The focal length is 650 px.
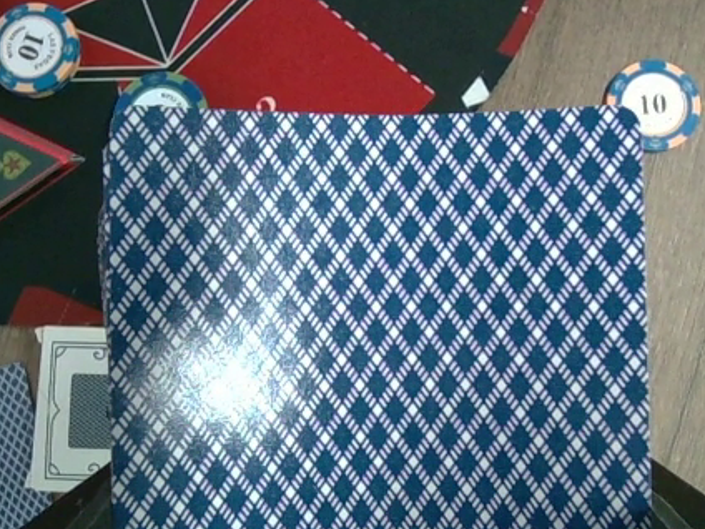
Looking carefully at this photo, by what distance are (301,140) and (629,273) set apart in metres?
0.040

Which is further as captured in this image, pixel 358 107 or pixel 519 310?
pixel 358 107

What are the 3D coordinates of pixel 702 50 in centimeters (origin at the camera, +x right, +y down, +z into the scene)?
(15.3, -9.3, 27.3)

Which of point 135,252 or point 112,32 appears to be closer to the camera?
point 135,252

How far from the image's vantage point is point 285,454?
7.3 centimetres

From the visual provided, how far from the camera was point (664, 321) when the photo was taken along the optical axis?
267 millimetres

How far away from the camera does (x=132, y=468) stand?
7.2 centimetres

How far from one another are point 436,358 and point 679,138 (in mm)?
243

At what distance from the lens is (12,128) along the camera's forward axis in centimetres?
28.4

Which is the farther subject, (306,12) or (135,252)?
(306,12)

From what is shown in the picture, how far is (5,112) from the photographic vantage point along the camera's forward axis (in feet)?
0.951

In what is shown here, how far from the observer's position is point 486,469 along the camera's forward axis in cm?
7.3

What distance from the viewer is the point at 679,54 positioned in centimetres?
27.4

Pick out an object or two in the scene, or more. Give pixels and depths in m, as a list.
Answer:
- card [373, 373]: 0.074 m

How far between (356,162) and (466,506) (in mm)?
41

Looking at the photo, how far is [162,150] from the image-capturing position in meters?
0.072

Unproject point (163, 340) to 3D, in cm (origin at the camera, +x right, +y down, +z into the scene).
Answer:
(-2.1, 0.8, 7.3)

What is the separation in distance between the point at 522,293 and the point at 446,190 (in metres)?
0.015
